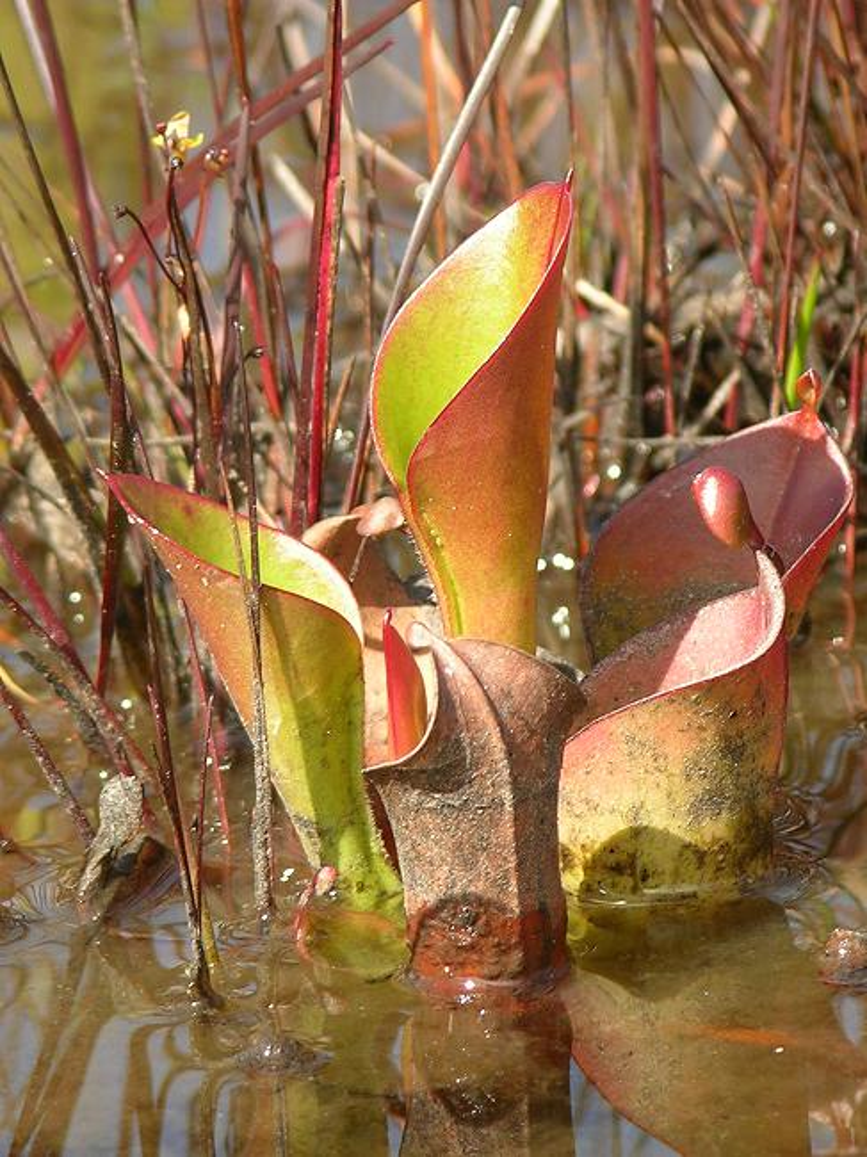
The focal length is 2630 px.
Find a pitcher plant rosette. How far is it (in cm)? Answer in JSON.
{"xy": [488, 687], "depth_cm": 50.6}
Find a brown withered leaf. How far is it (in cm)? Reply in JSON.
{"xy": [485, 817], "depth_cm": 52.1}
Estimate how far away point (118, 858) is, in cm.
59.4
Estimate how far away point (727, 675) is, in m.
0.536
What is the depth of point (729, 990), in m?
0.546
